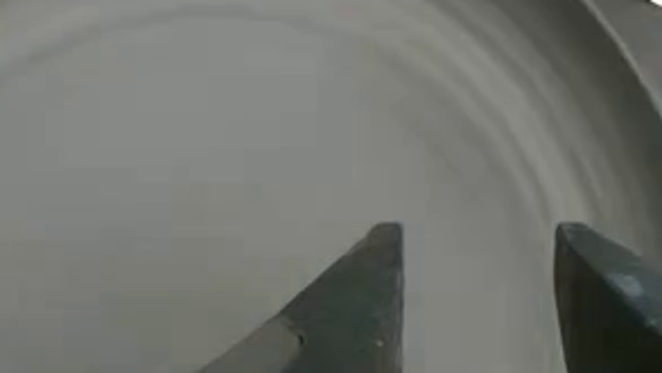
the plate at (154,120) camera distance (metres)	0.19
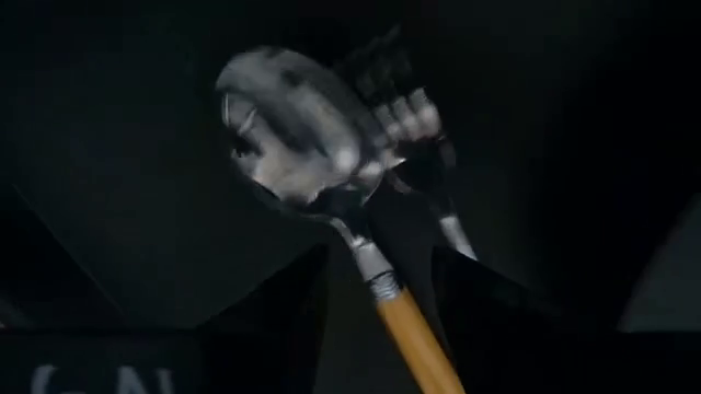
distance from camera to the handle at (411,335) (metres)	0.14
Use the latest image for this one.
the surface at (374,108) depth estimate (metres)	0.11
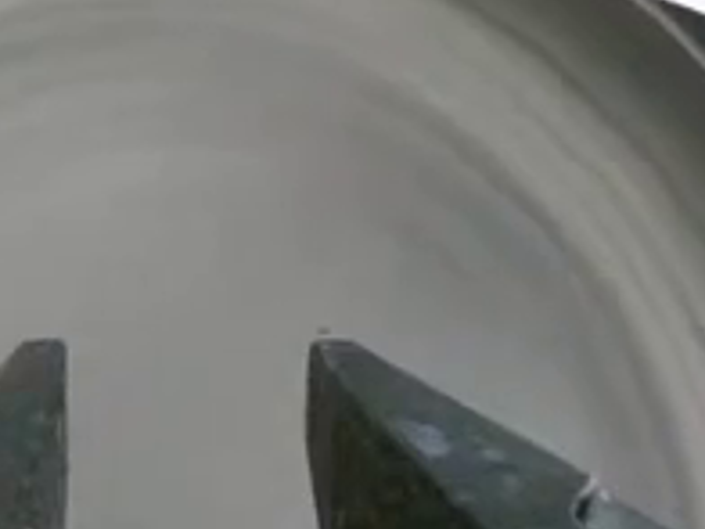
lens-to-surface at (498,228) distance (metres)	0.24
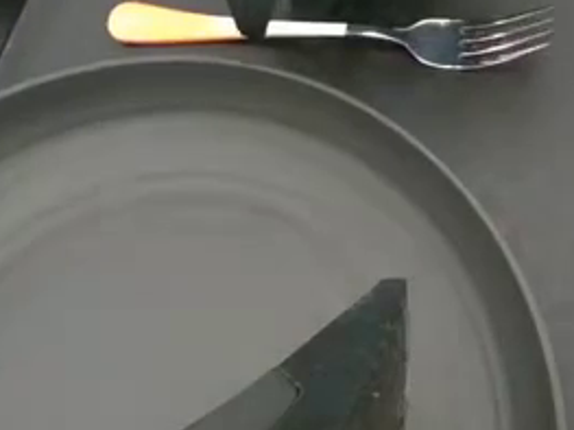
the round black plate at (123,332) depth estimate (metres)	0.26
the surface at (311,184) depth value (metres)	0.25
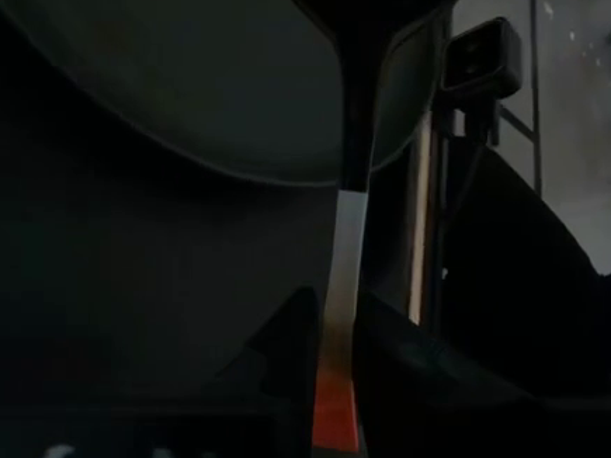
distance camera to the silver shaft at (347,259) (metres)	0.09
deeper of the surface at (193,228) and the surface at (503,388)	surface at (193,228)
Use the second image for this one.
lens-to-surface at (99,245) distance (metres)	0.13
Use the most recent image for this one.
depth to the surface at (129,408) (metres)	0.03
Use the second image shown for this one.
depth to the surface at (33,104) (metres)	0.11
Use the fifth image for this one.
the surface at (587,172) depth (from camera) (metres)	2.47
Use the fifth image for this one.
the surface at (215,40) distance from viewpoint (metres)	0.21
